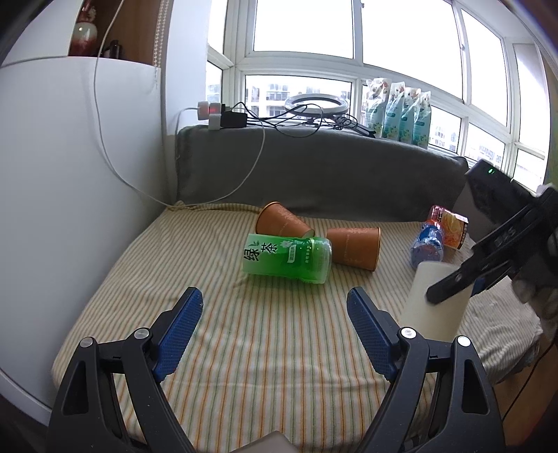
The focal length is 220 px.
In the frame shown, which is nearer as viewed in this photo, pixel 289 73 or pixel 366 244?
pixel 366 244

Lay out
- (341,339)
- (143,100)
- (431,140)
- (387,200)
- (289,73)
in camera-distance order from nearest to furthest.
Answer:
(341,339)
(143,100)
(387,200)
(289,73)
(431,140)

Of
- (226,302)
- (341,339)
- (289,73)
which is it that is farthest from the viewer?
(289,73)

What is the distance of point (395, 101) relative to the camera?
54.4cm

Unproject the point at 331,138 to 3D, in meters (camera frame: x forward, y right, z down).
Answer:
(0.461, 0.133, -0.222)

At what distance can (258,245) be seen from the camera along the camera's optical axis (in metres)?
0.293

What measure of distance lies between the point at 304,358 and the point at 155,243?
0.336 m

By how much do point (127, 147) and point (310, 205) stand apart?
46.3cm

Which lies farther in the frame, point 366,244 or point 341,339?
point 366,244

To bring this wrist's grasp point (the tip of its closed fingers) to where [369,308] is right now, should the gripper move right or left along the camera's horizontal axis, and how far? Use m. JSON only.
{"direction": "right", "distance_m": 0.044}

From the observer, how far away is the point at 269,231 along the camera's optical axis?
0.363 meters

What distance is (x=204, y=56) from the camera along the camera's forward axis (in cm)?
58.3

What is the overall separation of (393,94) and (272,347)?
0.788 meters

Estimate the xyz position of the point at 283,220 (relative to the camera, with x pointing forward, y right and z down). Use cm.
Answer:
(35.4, 1.3, -1.9)

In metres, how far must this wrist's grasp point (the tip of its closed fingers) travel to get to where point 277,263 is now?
0.154

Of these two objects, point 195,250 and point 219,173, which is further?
point 219,173

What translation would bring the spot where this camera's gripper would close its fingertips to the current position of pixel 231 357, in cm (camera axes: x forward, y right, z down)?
(6.6, -4.6, 9.9)

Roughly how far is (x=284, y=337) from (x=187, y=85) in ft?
2.393

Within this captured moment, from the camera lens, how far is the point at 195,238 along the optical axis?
15.72 inches

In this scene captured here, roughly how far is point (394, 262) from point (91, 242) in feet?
1.849

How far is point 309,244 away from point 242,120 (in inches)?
14.88

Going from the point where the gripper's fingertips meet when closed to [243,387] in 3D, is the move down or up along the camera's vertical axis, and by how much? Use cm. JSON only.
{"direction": "down", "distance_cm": 11.6}

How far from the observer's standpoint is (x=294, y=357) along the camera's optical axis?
0.200 meters

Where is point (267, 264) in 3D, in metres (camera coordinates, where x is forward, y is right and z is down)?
(0.286, -0.010, 0.044)

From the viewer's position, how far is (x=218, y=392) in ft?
0.523

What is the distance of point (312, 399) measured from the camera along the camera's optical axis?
0.513 feet

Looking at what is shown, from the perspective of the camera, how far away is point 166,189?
55.1cm
